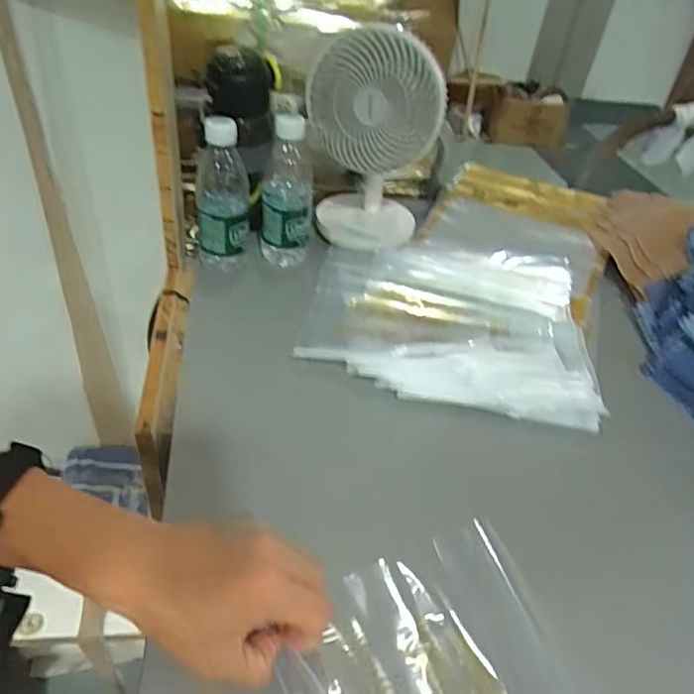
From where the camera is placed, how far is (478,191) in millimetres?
890

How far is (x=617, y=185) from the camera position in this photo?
0.93 m

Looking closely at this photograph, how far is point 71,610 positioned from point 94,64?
2.069ft

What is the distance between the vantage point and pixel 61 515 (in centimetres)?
33.8

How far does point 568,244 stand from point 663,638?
1.596ft

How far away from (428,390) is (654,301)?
32.5 centimetres

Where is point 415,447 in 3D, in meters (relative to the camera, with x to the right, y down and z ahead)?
(0.069, 0.101, 0.583)

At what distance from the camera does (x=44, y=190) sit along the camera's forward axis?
2.218ft

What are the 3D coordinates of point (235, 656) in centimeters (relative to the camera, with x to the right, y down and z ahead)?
(-6.6, 18.4, 34.3)

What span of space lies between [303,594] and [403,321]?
34.4 cm

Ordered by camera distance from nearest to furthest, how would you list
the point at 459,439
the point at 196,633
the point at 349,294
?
1. the point at 196,633
2. the point at 459,439
3. the point at 349,294

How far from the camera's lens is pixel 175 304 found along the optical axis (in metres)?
0.66

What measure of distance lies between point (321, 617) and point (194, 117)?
653 mm

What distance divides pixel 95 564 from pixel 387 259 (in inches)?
19.12

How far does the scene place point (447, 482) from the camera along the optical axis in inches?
23.37

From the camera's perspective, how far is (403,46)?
649 millimetres

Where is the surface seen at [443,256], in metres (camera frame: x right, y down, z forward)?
(0.122, -0.114, 0.728)

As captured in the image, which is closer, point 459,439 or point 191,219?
point 459,439

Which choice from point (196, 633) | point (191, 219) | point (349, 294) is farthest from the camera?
point (191, 219)

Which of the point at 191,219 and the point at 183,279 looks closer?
the point at 183,279

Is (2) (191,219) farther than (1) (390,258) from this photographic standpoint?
Yes

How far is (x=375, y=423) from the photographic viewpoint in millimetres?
575

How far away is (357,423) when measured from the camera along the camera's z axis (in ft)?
1.89
